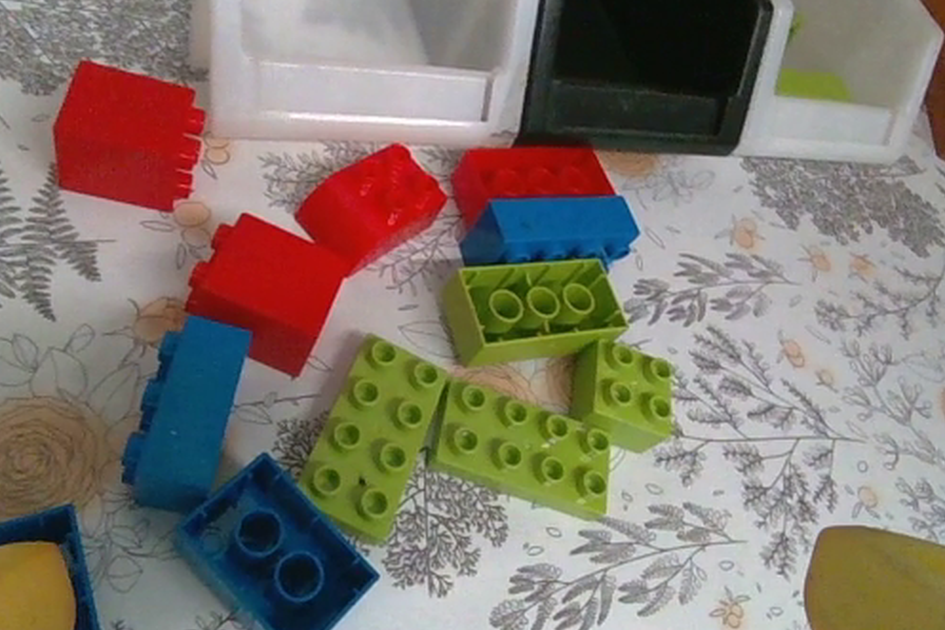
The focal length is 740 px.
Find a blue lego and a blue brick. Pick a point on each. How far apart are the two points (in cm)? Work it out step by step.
Blue lego: at (170, 463), depth ≈ 19.1 cm
Blue brick: at (257, 543), depth ≈ 20.5 cm
Offset across the image ≈ 3.2 cm
Depth offset = 20.5 - 19.1 = 1.4 cm
Straight-line distance = √(offset across the image² + depth offset²) = √(3.2² + 1.4²) = 3.5 cm
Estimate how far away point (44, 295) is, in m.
0.233
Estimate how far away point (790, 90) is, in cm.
38.4
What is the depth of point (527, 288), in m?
0.280
